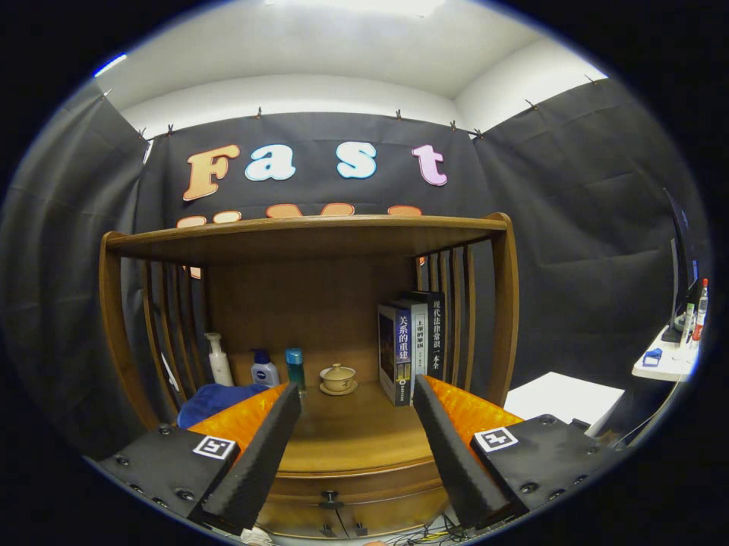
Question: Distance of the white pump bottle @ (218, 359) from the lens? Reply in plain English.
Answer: 45.5 centimetres.

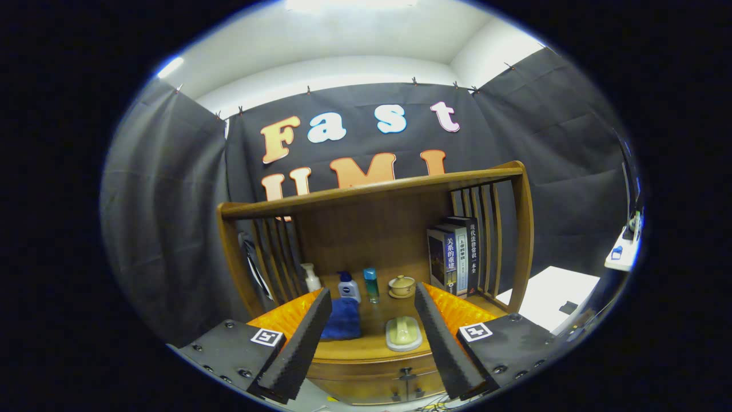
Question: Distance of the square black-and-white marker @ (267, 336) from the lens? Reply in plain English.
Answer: 5.8 centimetres.

